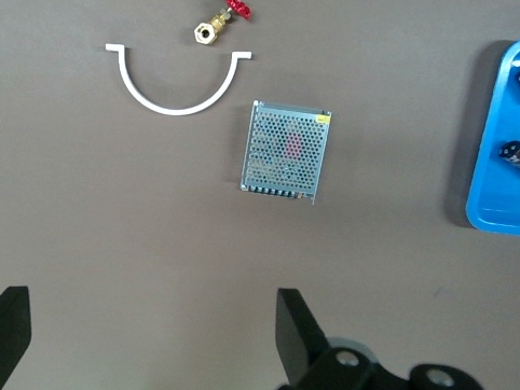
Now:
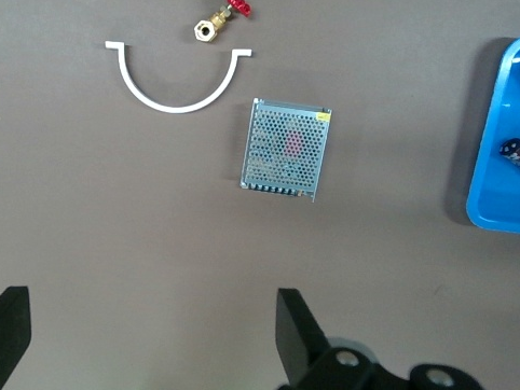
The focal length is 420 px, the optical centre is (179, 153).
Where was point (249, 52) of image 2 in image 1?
[249, 54]
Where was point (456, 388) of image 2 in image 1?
on the gripper
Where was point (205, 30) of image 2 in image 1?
[205, 33]
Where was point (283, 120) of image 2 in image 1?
[282, 122]
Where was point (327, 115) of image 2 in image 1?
[327, 118]
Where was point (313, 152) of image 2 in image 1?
[313, 154]
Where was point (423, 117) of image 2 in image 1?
[422, 120]
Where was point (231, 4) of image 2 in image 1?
[231, 7]
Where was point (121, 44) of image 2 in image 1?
[121, 47]
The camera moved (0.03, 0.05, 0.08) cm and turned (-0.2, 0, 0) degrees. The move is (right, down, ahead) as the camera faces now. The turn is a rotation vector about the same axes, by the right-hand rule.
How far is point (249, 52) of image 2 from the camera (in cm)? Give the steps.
Match in image 1: (249, 54)
Lens distortion: small
Corrected for the turn = (249, 54) rotated by (0.2, 0, 0) degrees = (249, 52)
Shift in x = 249 - 249 = 0 px, too small to triangulate
Depth ≈ 55.6 cm
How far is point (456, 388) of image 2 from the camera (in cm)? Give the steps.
Match in image 1: it moves with the camera, so can't triangulate
Depth ≈ 9.1 cm
